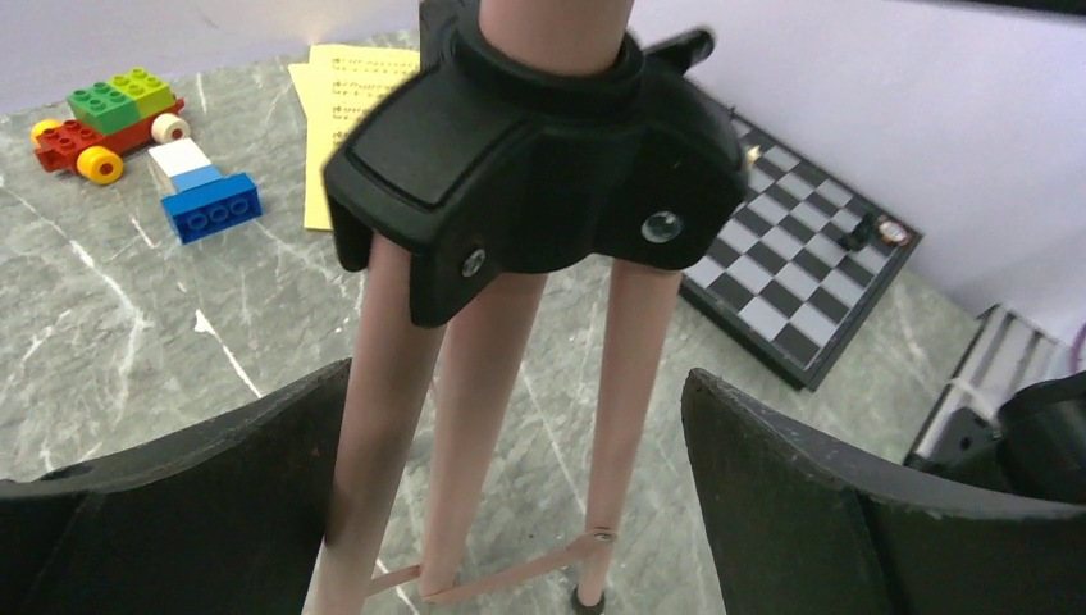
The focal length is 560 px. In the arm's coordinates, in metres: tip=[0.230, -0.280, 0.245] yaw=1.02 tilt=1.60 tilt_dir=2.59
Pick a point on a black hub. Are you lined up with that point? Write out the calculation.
Black hub: at (539, 141)
Where the gripper would land if it went straight down: (440, 594)
Gap right in the image ≈ -0.014 m (measured parallel to the ground, though from here the point appears right of the landing spot)
Gap up in the image ≈ -0.025 m (measured parallel to the ground, though from here the point appears above the landing spot)
Image right, in the arm's axes = (cos(yaw), sin(yaw)) = (cos(1.02), sin(1.02)) = (0.523, 0.852)
Image up, in the arm's axes = (-sin(yaw), cos(yaw)) = (-0.852, 0.523)
Move = gap right × image right + gap up × image up = -0.014 × (0.523, 0.852) + (-0.025) × (-0.852, 0.523) = (0.014, -0.025) m
Goal = tip + move = (0.230, -0.280) + (0.014, -0.025) = (0.244, -0.305) m
Distance to move = √(0.014² + (-0.025)²) = 0.029 m
Lined up (within 0.02 m)? 0.029 ≥ 0.02, so no
